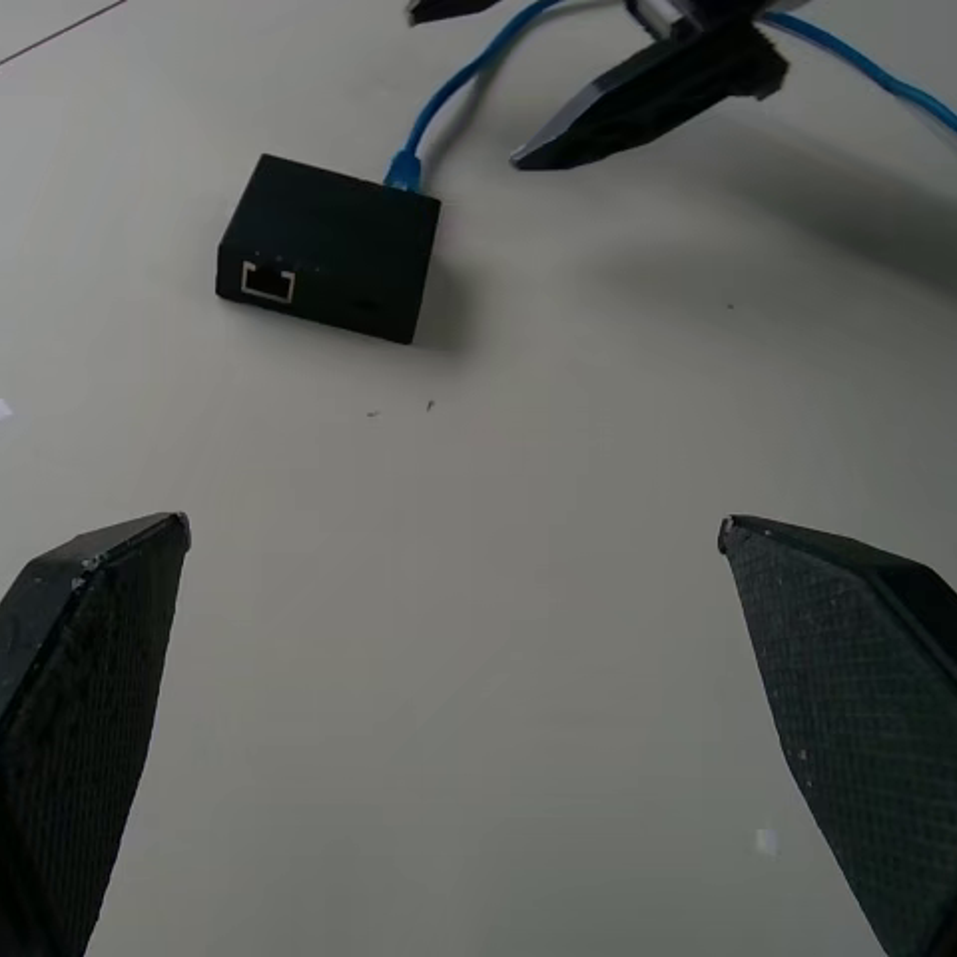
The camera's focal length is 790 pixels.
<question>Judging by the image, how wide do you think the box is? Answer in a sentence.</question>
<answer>That'd be about 57 mm.</answer>
